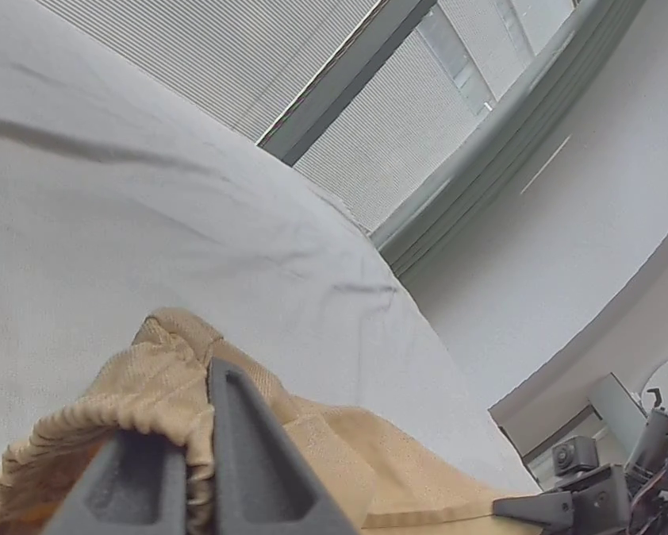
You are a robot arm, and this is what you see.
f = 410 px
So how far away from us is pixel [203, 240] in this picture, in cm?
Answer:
58.0 centimeters.
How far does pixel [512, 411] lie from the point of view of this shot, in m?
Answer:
1.965 meters.
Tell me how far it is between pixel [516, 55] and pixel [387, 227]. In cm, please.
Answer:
100.0 centimeters.
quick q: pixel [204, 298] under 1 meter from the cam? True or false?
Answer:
True.
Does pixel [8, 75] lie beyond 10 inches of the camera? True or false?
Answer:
True.
